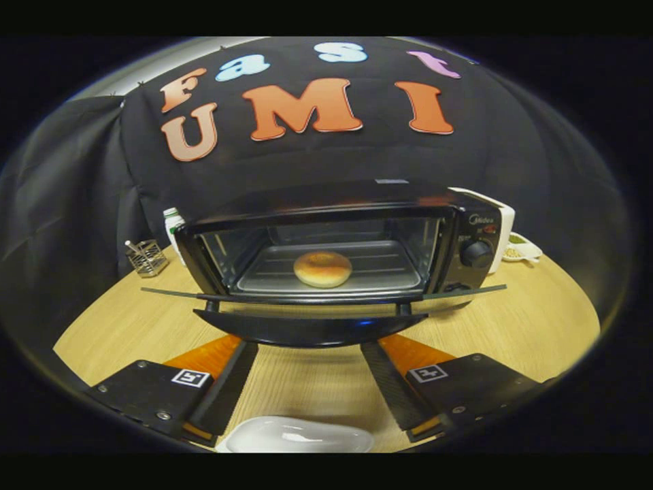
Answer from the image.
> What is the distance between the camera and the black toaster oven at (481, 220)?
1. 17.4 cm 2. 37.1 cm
1
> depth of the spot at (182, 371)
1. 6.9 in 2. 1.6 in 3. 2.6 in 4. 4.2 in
3
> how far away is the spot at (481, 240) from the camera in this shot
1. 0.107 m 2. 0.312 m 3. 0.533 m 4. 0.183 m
4
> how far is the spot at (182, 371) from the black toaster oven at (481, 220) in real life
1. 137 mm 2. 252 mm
2
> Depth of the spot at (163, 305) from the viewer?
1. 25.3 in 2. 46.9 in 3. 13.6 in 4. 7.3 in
3
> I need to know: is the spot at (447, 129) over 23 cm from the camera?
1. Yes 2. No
1
